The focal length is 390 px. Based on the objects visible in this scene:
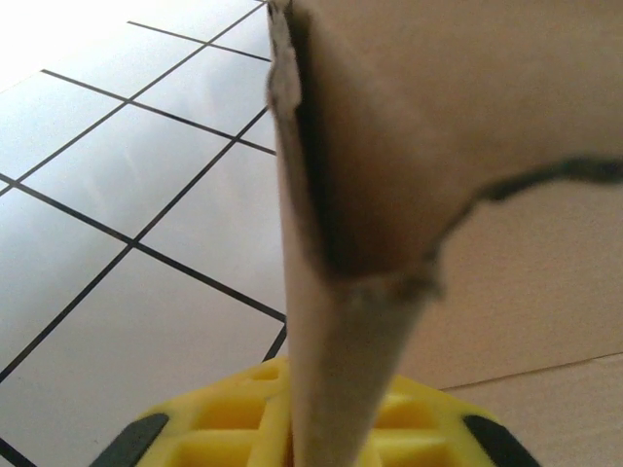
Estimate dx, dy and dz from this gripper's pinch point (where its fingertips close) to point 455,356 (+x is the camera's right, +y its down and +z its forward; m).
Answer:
(0.062, 0.018, 0.073)

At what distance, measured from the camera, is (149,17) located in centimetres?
37.8

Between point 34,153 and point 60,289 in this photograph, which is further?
point 34,153

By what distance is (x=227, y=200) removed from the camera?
0.755 ft

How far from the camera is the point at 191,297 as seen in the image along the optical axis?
0.191 m

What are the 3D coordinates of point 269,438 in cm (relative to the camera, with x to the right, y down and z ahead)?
(-0.6, 3.1, 5.8)

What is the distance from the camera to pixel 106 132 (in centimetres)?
27.0

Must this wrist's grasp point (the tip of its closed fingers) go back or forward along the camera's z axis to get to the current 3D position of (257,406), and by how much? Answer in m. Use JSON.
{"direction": "back", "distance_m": 0.023}

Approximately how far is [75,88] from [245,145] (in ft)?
0.530

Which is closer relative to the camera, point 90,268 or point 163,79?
point 90,268

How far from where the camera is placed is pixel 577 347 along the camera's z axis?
0.169 metres

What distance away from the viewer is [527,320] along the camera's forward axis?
0.544 ft

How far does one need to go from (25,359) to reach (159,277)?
6.7cm

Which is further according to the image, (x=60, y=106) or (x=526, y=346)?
(x=60, y=106)

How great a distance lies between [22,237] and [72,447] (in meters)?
0.124

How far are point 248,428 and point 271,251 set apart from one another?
139mm

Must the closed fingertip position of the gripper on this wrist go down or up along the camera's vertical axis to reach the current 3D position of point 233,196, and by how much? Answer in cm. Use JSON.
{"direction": "up", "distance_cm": 5.8}

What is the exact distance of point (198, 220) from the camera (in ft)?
0.726

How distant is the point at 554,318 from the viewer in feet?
0.545

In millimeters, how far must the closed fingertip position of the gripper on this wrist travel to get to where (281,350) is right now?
83

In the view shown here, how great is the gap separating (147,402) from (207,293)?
0.055 m

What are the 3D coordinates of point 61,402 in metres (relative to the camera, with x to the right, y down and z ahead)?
(-0.105, 0.071, 0.161)

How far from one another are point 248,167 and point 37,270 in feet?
0.427

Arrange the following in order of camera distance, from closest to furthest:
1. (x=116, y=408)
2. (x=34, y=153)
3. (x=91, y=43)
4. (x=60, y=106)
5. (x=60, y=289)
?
(x=116, y=408) → (x=60, y=289) → (x=34, y=153) → (x=60, y=106) → (x=91, y=43)

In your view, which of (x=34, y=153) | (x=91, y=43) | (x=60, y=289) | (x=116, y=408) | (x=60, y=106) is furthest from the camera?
(x=91, y=43)

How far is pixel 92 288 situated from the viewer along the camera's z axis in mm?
194

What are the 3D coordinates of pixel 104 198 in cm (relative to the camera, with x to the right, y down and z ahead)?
(-12.4, -2.2, 23.2)
